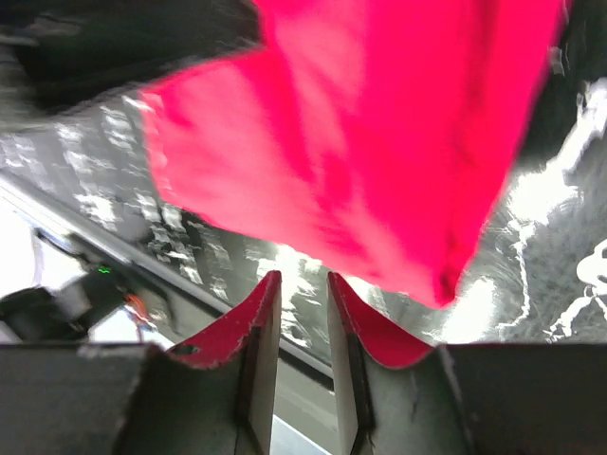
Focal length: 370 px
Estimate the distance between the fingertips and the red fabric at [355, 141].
0.058 metres.

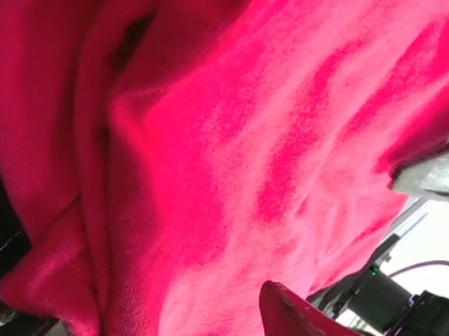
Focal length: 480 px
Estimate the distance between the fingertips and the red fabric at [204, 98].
0.077 metres.

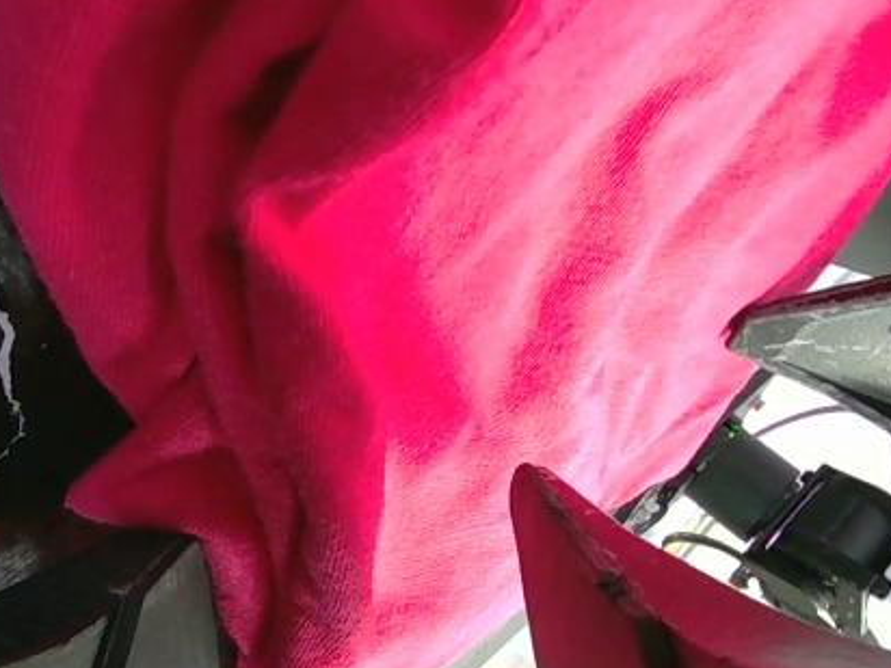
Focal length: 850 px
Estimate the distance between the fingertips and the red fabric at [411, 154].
0.078 metres.

